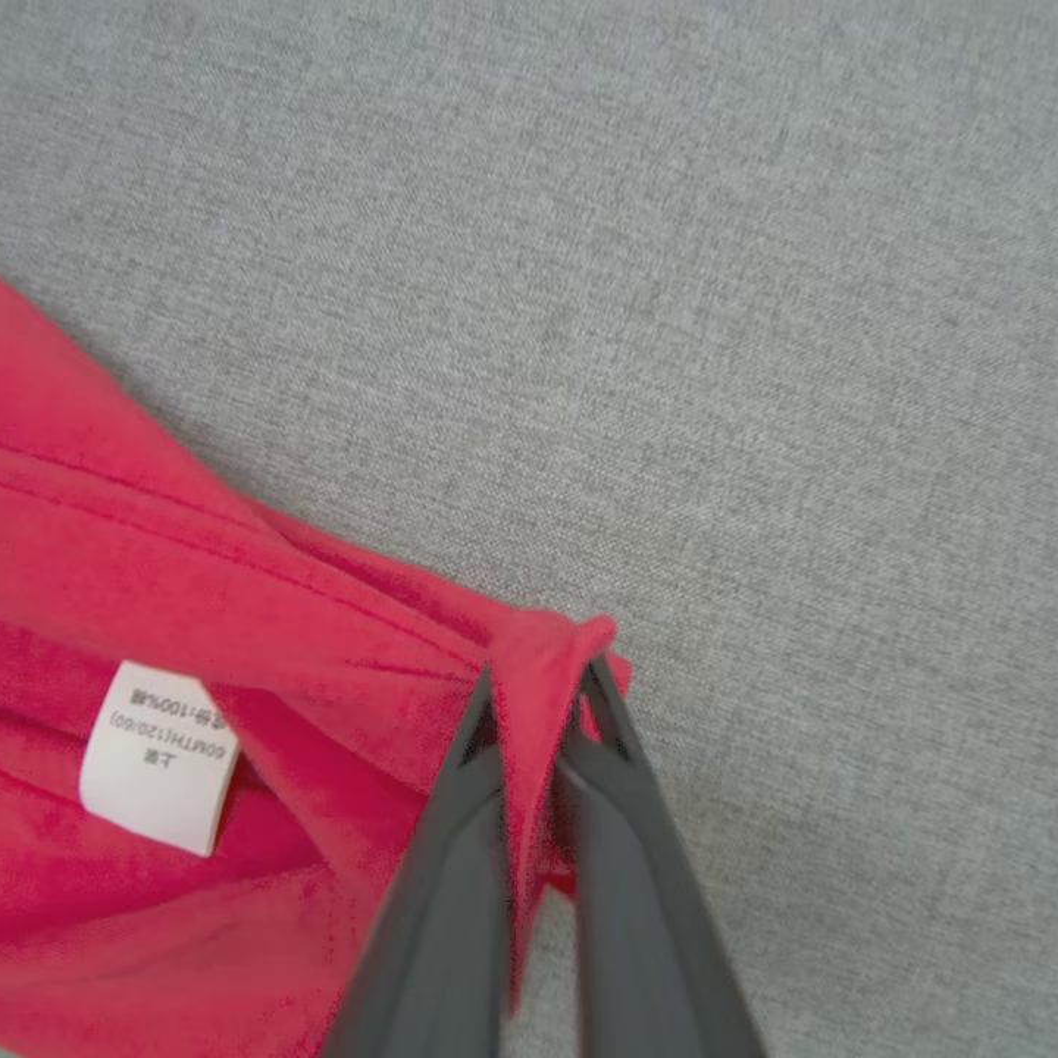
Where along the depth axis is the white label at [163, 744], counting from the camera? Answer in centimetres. 12.1 centimetres
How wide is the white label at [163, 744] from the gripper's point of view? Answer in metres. 0.024 metres
